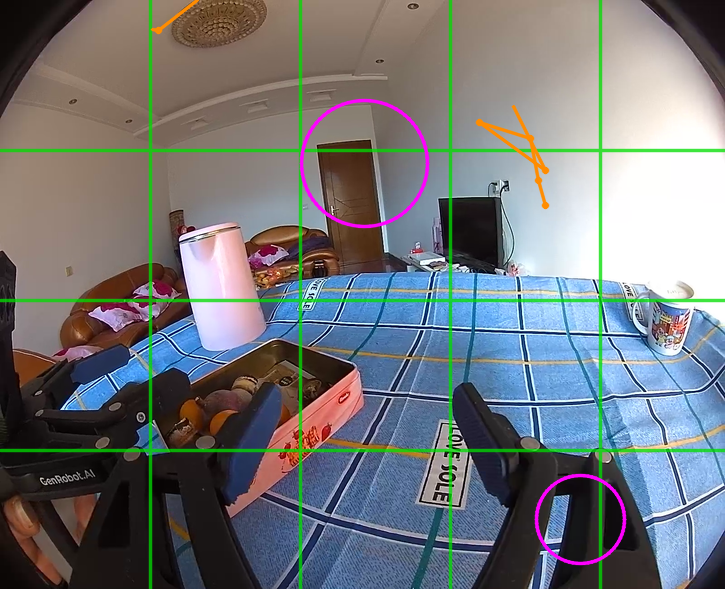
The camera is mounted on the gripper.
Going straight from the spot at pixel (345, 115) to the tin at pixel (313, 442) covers 482.9 centimetres.
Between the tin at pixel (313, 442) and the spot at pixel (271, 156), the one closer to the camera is the tin at pixel (313, 442).
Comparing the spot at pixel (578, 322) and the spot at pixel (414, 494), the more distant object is the spot at pixel (578, 322).
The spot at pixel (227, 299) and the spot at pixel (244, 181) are 420.5 centimetres apart.
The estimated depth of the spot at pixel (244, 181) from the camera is 372.5 centimetres.
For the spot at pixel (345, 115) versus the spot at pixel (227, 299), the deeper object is the spot at pixel (345, 115).
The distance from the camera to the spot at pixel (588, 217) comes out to 93.4 centimetres.
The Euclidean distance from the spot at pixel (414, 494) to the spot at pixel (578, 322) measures 36.6 centimetres.
